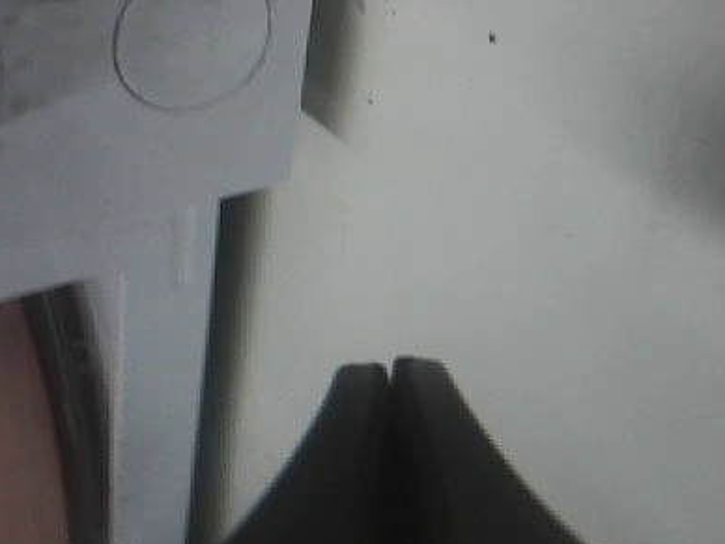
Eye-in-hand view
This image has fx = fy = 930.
distance camera point (x=595, y=344)
Reply in plain English.
=> The depth is 7.2 inches.
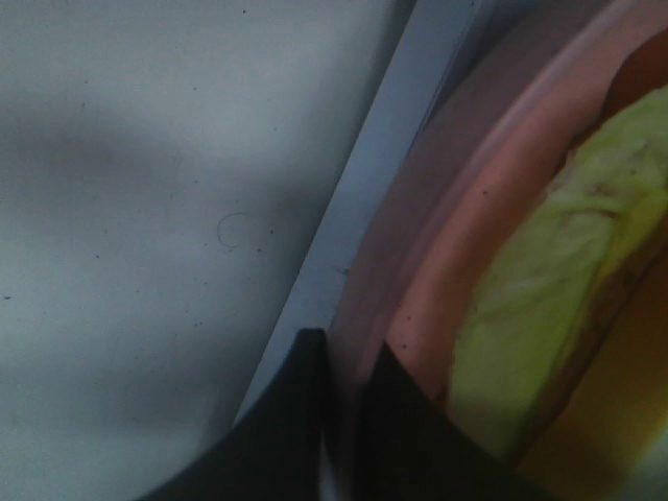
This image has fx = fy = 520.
distance camera point (x=180, y=361)
Reply in plain English.
=> The depth is 7.7 inches.
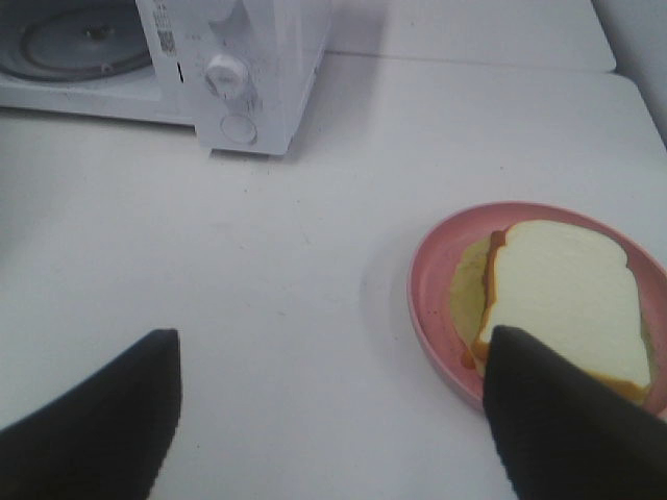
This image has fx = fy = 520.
distance camera the round pink plate at pixel (x=429, y=282)
Reply in plain English.
=> The depth is 16.7 inches.
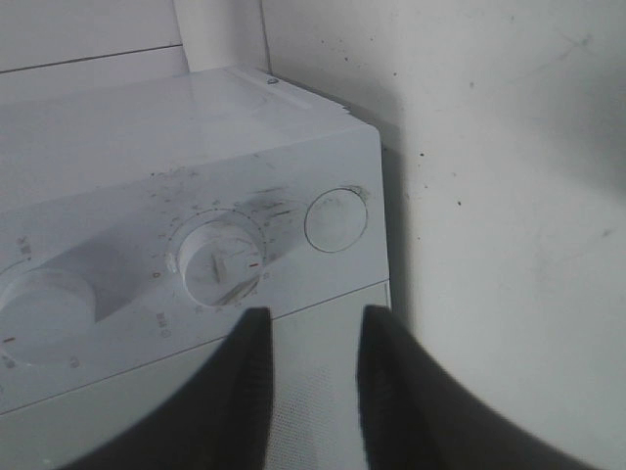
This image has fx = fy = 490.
distance camera point (x=352, y=349)
Reply in plain English.
=> The depth is 11.4 inches.
